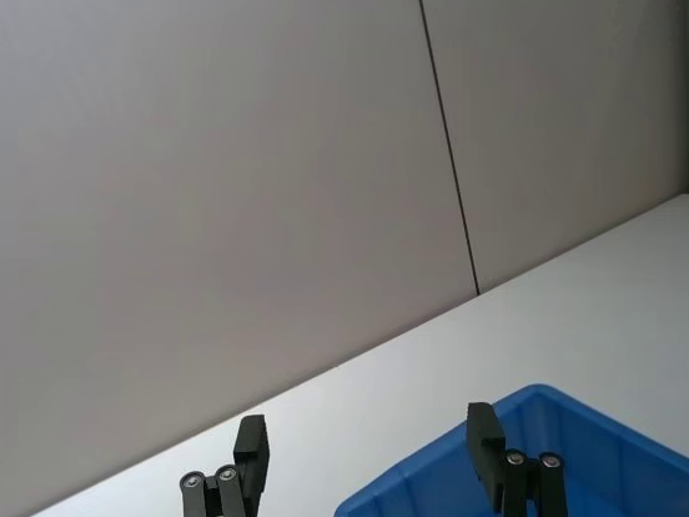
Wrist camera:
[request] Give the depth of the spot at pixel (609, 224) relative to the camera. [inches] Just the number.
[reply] 28.8
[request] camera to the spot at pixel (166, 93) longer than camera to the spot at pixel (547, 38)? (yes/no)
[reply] No.
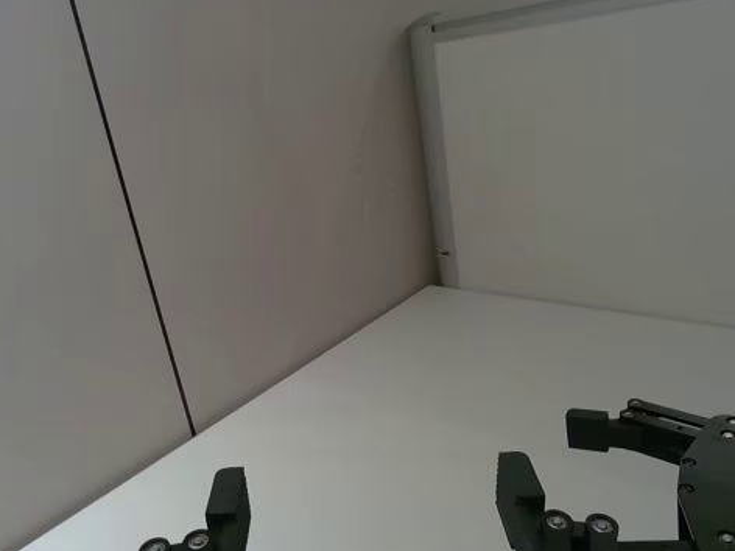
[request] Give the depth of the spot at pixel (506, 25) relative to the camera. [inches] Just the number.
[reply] 25.2
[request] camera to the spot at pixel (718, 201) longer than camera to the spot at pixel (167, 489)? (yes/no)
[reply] Yes.
